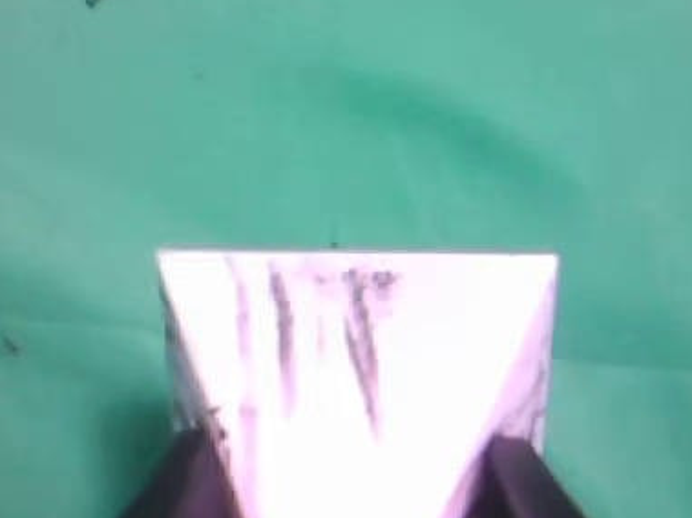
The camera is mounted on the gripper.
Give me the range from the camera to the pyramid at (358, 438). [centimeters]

10.9

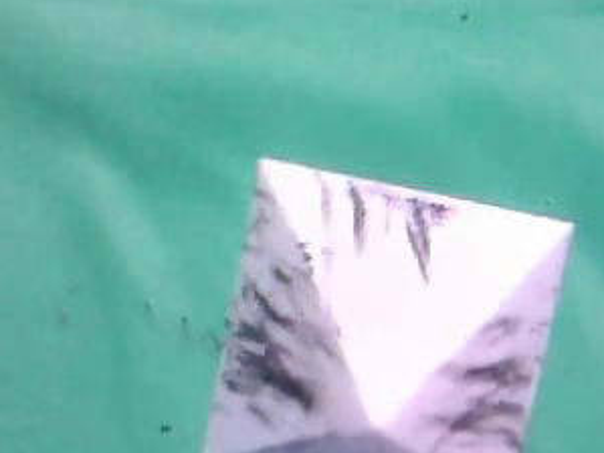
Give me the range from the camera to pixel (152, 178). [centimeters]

19.2

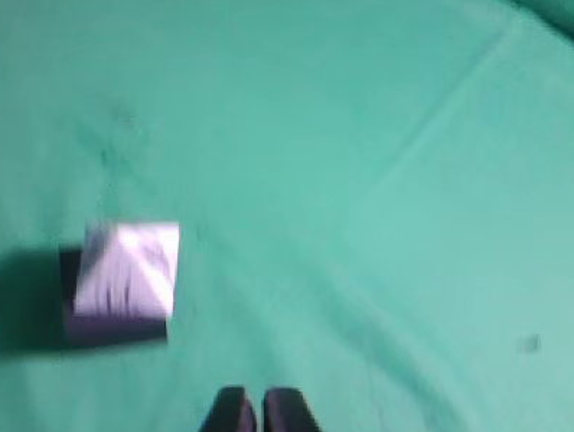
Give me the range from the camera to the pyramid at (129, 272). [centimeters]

41.3

